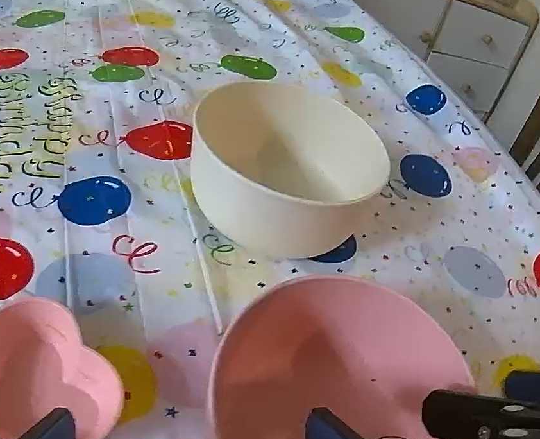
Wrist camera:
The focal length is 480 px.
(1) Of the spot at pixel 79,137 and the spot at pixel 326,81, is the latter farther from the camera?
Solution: Yes.
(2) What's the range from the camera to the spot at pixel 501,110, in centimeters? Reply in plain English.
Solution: Looks like 116.0 centimeters.
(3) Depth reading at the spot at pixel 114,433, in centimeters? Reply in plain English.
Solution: Close to 18.0 centimeters.
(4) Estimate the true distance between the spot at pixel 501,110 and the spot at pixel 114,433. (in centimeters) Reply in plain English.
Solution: I'd say 126.1 centimeters.
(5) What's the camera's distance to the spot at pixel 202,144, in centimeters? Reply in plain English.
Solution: It's roughly 23.9 centimeters from the lens.
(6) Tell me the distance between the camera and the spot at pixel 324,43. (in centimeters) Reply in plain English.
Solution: That's 50.8 centimeters.
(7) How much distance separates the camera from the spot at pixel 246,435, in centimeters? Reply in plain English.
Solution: 19.1 centimeters or so.
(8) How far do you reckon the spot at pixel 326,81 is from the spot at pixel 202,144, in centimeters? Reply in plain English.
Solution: It's about 22.8 centimeters.
